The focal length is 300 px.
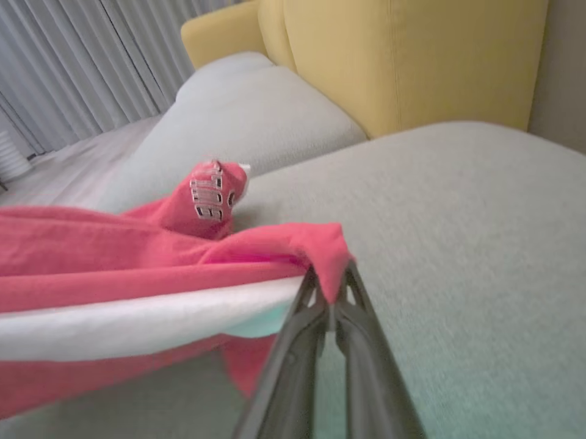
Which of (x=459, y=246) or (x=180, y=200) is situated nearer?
(x=459, y=246)

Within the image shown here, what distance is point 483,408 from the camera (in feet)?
0.41

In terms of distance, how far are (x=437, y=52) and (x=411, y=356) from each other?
497 mm

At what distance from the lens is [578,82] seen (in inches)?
18.02

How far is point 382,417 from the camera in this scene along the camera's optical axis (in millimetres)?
50

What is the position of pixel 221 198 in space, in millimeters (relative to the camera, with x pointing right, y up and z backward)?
(-55, 16, -245)

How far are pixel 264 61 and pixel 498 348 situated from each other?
1877 mm

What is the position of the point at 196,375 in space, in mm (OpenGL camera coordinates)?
(-59, -94, -181)

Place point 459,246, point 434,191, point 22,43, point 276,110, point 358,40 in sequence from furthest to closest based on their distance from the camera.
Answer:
point 22,43 > point 276,110 > point 358,40 > point 434,191 > point 459,246

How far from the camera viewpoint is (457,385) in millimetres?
136

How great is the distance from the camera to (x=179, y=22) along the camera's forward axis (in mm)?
3109

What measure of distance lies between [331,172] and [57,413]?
309 millimetres

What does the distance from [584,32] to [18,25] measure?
4.08 meters

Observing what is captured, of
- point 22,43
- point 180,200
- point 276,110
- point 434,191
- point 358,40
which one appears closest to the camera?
point 180,200

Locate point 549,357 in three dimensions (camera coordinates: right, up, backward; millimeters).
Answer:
(131, -71, -132)

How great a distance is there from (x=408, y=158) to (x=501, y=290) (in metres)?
0.20

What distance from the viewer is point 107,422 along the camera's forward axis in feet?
0.57

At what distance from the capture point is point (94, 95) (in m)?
3.29

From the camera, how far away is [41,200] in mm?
2012

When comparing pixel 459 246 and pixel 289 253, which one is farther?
pixel 459 246

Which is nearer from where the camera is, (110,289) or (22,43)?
(110,289)

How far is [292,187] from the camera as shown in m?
0.35

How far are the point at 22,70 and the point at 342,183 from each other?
4.01m
